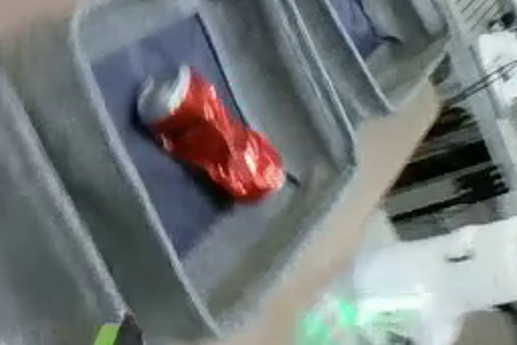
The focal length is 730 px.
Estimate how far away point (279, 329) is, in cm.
60.8
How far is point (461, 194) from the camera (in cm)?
211.1
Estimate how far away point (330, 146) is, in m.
0.66
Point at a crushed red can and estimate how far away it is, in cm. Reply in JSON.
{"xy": [184, 111], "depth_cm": 51.7}
